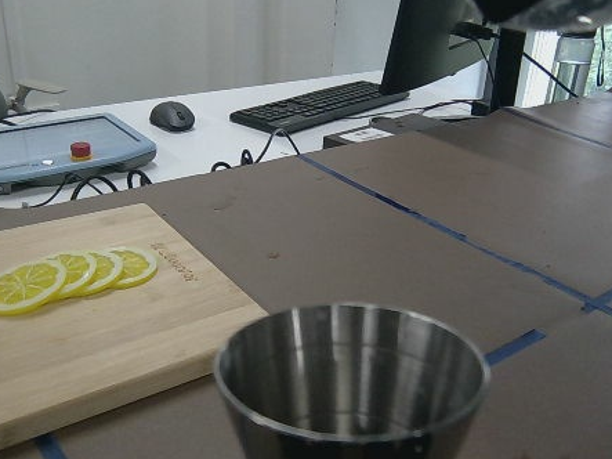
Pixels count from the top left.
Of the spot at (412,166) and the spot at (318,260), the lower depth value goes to the spot at (318,260).
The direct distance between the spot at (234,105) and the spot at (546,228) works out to 87.6 cm.
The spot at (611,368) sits 43.2 cm from the camera.
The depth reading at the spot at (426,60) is 99.7 cm.
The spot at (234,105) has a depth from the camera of 137.0 cm.
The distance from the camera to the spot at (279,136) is 119.9 cm.
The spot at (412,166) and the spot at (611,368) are 39.2 cm apart.
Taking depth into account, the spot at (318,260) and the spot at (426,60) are 56.1 cm apart.
